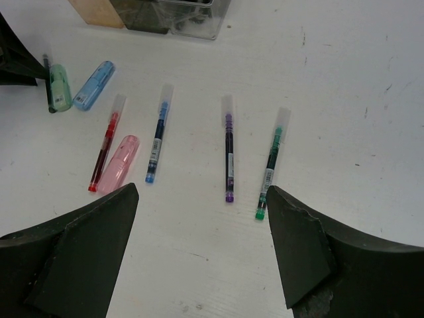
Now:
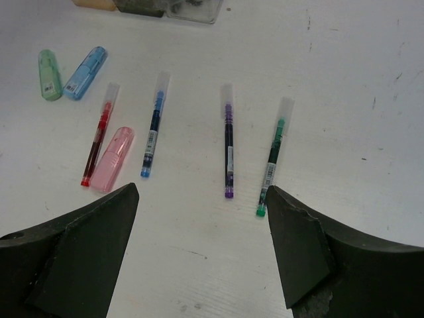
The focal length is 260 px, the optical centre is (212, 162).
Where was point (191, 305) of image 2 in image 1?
[192, 306]
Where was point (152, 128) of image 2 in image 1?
[156, 137]
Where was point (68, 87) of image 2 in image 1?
[78, 98]
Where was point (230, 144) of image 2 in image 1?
[231, 151]
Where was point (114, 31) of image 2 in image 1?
[121, 47]
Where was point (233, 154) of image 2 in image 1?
[233, 160]
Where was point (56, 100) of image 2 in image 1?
[66, 110]
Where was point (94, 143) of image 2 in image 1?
[101, 150]
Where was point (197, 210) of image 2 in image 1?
[198, 214]
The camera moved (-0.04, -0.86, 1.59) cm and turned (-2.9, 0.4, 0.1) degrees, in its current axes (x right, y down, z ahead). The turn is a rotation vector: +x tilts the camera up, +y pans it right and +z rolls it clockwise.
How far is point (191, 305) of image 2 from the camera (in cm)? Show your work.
Same point in image 1: (192, 306)
Lens distortion: small
Without the rotation = (192, 306) rotated by (2.9, -0.4, -0.1) degrees = (191, 289)
Disparity in y = 289 - 305 = -16 px
Pixels from centre = 289 - 162 = 127 px
Depth = (focal length * move down - pixels from centre * move ahead) / disparity = (260 * (-0.86) - 127 * 1.59) / (-16) = (-223.6 - 201.93) / (-16) = -425.53 / (-16) = 26.6 cm
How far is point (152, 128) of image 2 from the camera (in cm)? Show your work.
Same point in image 1: (156, 137)
Lens distortion: small
Without the rotation = (156, 137) rotated by (2.9, -0.4, -0.1) degrees = (154, 124)
Disparity in y = 124 - 128 = -4 px, too small to triangulate
Estimated depth ~ 32.1 cm
